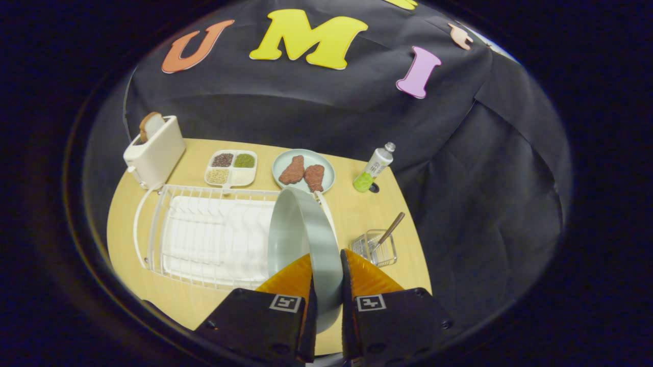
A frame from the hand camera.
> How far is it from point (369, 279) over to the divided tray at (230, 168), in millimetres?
That's roughly 528 mm.
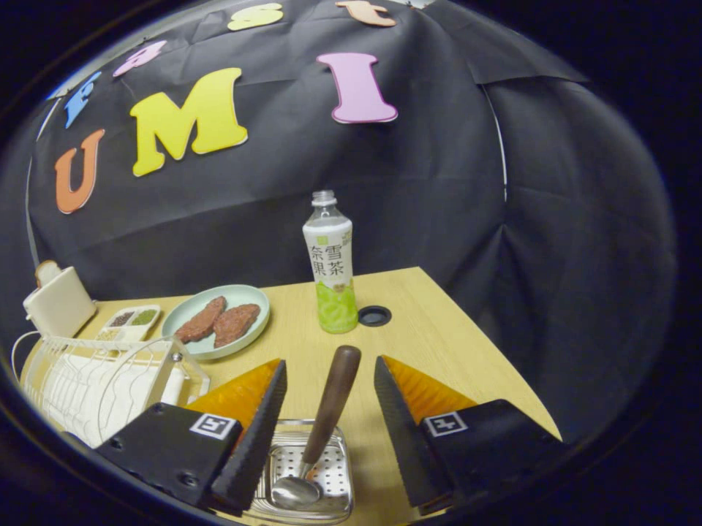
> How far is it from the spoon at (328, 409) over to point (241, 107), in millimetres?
That's roughly 650 mm.
